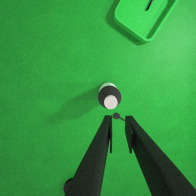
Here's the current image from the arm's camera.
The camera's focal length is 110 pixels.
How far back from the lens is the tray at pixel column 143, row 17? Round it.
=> 35cm.
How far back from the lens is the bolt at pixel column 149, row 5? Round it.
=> 34cm.
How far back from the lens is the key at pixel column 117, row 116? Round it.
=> 43cm.
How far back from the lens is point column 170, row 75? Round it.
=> 39cm.
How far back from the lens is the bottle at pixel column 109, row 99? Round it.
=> 25cm.
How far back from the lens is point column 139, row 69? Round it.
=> 39cm.
